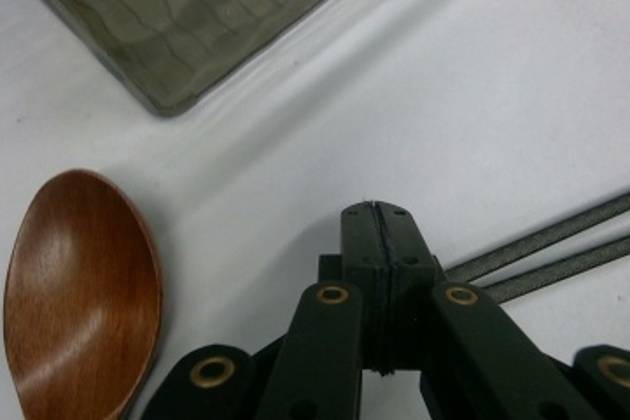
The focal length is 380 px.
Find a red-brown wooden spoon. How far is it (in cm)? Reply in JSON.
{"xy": [81, 287], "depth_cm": 10.4}
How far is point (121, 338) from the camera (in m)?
0.101
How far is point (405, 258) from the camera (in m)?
0.078
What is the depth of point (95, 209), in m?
0.103
